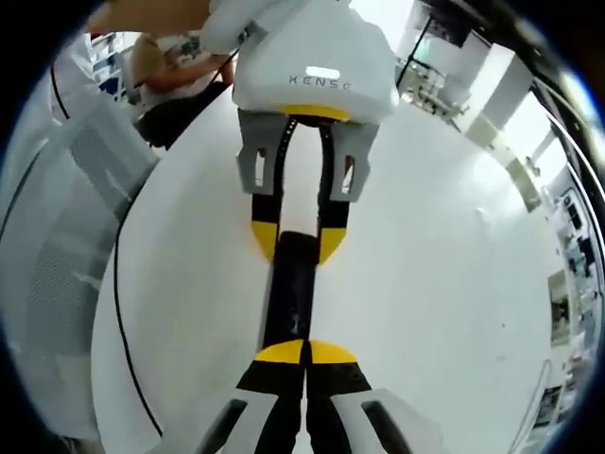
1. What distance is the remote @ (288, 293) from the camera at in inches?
6.3
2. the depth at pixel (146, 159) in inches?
8.7
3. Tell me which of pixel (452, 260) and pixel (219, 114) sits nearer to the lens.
pixel (452, 260)
